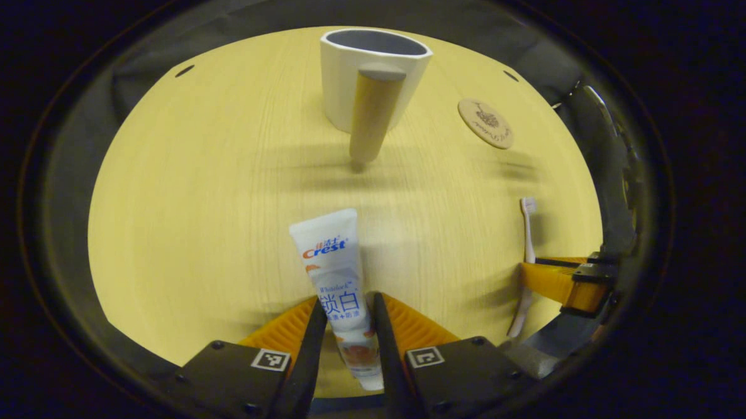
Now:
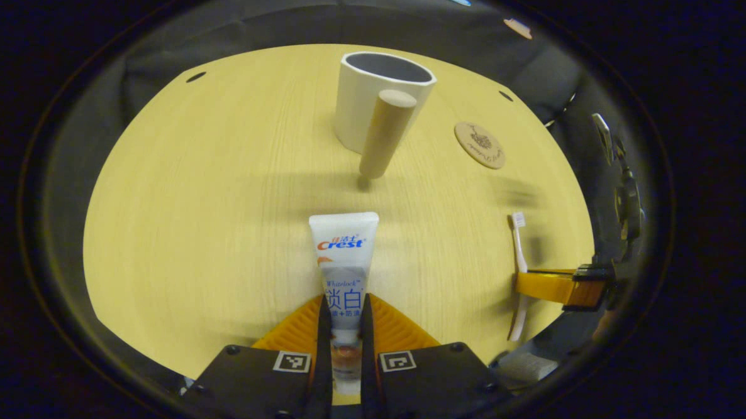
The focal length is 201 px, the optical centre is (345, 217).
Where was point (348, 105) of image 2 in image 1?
[333, 83]
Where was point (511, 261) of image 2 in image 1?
[519, 249]
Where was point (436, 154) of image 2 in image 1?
[438, 132]
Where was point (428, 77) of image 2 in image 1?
[422, 50]
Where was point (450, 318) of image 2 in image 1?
[451, 309]
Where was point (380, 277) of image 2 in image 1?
[376, 267]
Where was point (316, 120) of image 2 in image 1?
[305, 101]
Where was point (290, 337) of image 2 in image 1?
[277, 336]
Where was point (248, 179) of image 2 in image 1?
[236, 168]
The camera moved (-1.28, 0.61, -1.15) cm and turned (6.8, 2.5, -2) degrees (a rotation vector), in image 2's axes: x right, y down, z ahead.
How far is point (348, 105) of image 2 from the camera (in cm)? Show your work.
Same point in image 1: (333, 83)
Lens distortion: too large to triangulate
Depth ≈ 14.4 cm
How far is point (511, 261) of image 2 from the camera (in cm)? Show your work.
Same point in image 1: (519, 249)
Lens distortion: too large to triangulate
Depth ≈ 17.2 cm
